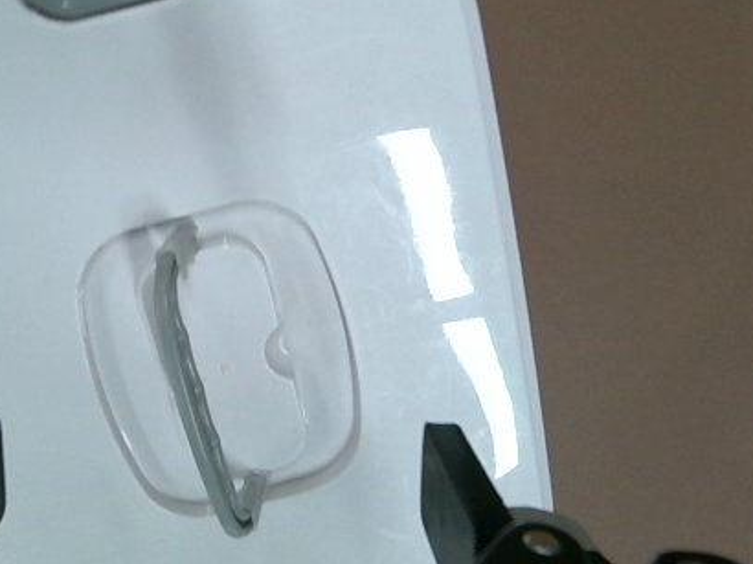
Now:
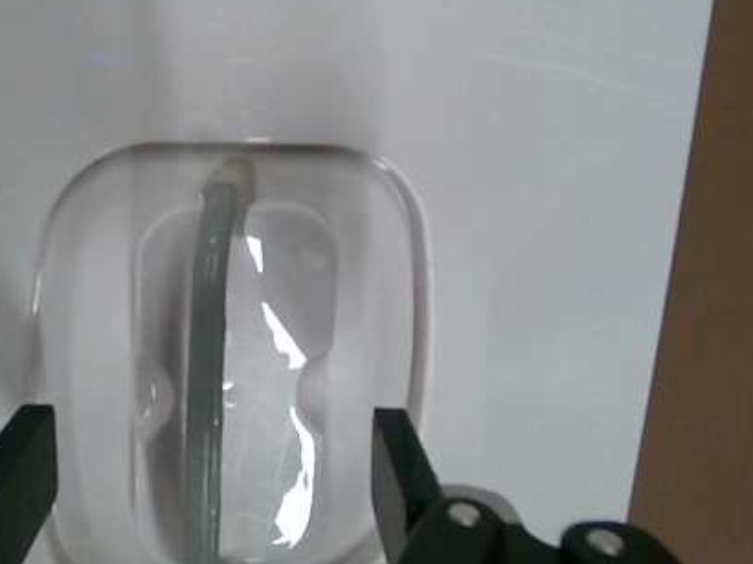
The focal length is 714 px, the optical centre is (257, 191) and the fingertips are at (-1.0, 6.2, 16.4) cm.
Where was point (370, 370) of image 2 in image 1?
[314, 332]
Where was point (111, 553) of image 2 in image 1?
[182, 481]
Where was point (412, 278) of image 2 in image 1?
[325, 271]
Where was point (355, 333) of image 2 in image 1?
[296, 311]
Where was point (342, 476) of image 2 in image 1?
[317, 404]
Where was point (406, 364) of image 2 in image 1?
[339, 325]
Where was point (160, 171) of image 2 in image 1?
[141, 243]
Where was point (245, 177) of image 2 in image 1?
[184, 246]
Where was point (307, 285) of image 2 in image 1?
[253, 289]
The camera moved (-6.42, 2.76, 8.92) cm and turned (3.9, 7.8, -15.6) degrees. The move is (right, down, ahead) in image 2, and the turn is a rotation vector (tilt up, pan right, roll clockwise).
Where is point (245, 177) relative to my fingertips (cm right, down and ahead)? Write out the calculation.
Match in image 1: (184, 246)
Lens distortion: small
Without the rotation = (184, 246) rotated by (-3.9, -7.8, 15.6) degrees = (65, 261)
Parallax in x = 65 - 245 = -180 px
Pixels from centre = 65 - 257 = -192 px
Depth = (focal length · move right - pixels from centre · move ahead) / parallax = (714 · (-6.42) - (-192) · 8.92) / (-180) = (-4583.88 - (-1712.64)) / (-180) = -2871.24 / (-180) = 16.0 cm
Right of the camera = (x - centre x) · depth / focal length = (245 - 257) · 16.0 / 714 = -0.3 cm
Down from the camera = (y - centre y) · depth / focal length = (177 - 191) · 16.0 / 714 = -0.3 cm
From the fingertips = (right, down, depth) - fingertips = (-0.3, -0.3, 16.0) - (-1.0, 6.2, 16.4) = (0.7, -6.5, -0.4) cm
Would closing now pinch that exact spot? no
